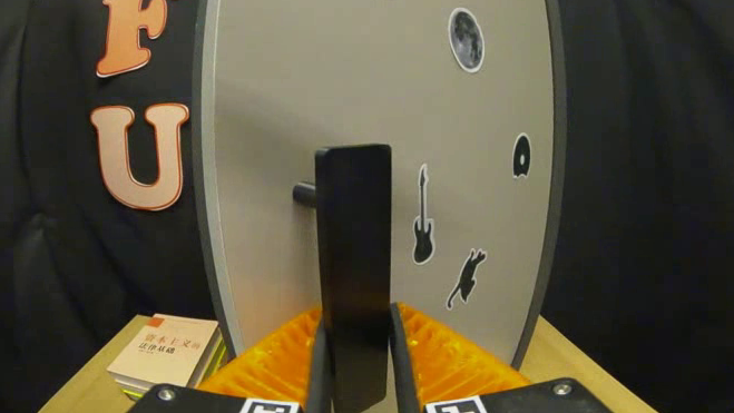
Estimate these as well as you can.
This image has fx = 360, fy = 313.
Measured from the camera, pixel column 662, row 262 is 80.5cm away.
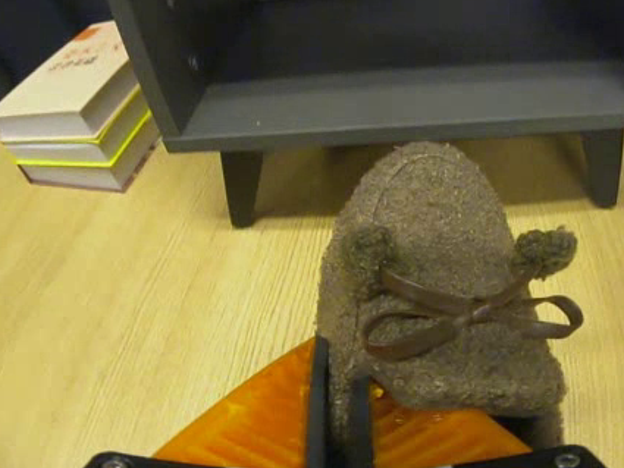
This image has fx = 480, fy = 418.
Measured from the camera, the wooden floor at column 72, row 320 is 36.6cm away.
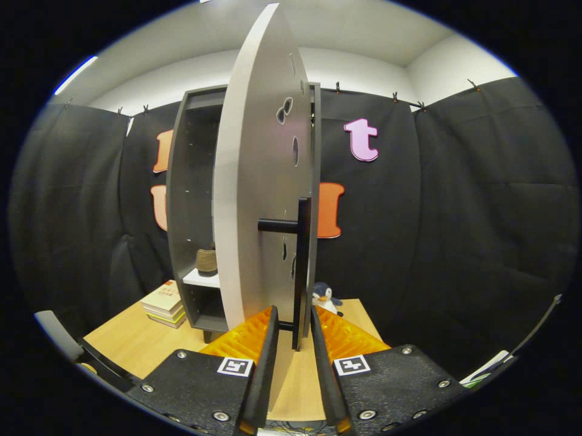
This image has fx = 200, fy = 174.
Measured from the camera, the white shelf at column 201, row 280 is 46.5cm away.
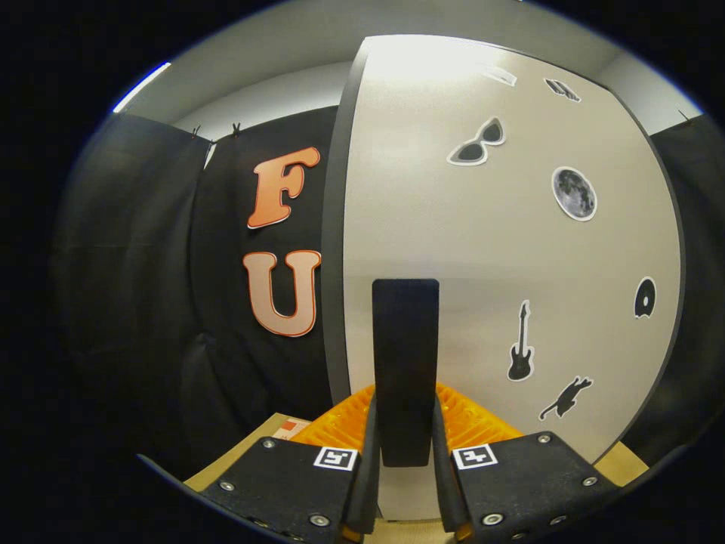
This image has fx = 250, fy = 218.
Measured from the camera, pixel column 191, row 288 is 82.0cm away.
